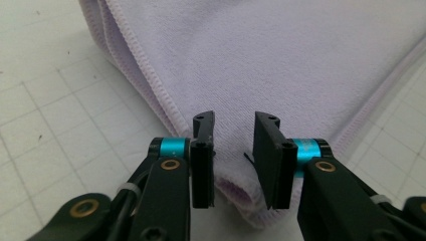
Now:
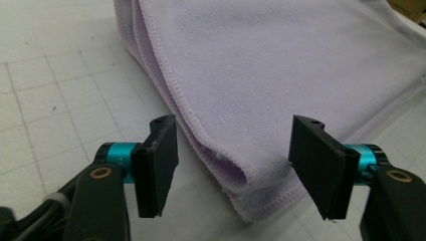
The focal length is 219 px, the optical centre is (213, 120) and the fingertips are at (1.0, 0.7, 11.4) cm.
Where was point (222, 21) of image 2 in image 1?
[205, 4]
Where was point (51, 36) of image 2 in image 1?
[25, 59]
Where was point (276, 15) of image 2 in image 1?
out of view
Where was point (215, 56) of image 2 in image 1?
[201, 47]
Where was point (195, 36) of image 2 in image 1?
[178, 28]
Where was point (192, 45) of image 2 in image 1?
[175, 41]
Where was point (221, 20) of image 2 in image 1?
[204, 3]
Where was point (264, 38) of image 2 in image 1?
[252, 15]
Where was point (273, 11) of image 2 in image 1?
out of view
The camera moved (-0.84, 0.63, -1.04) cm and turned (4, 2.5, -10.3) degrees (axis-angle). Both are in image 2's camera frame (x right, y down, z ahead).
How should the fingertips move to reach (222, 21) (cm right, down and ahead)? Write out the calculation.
Match in image 1: (205, 4)
Lens distortion: small
Corrected for the turn = (205, 4) rotated by (-4, -2.5, 10.3) degrees = (215, 22)
Shift in x = 215 − 222 = -7 px, too small to triangulate
Estimated depth ≈ 18.6 cm
Right of the camera = (x − centre x) × depth / focal length = (222 − 213) × 18.6 / 219 = 0.8 cm
Down from the camera = (y − centre y) × depth / focal length = (21 − 120) × 18.6 / 219 = -8.4 cm
Offset = (right, down, depth) − fingertips = (0.8, -8.4, 18.6) − (1.0, 0.7, 11.4) = (-0.2, -9.1, 7.2) cm
Is that point where the fingertips would close? no
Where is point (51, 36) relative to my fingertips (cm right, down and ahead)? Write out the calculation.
Match in image 1: (25, 59)
Lens distortion: small
Corrected for the turn = (25, 59) rotated by (-4, -2.5, 10.3) degrees = (25, 39)
Shift in x = 25 − 51 = -26 px
Pixels from centre = 25 − 213 = -188 px
Depth = (focal length × move right − pixels from centre × move ahead) / shift = (219 × (-0.84) − (-188) × (-1.04)) / (-26) = (-183.96 − 195.52) / (-26) = -379.48 / (-26) = 14.6 cm
Right of the camera = (x − centre x) × depth / focal length = (51 − 213) × 14.6 / 219 = -10.8 cm
Down from the camera = (y − centre y) × depth / focal length = (36 − 120) × 14.6 / 219 = -5.6 cm
Offset = (right, down, depth) − fingertips = (-10.8, -5.6, 14.6) − (1.0, 0.7, 11.4) = (-11.8, -6.3, 3.2) cm
Is that point where the fingertips would close? no
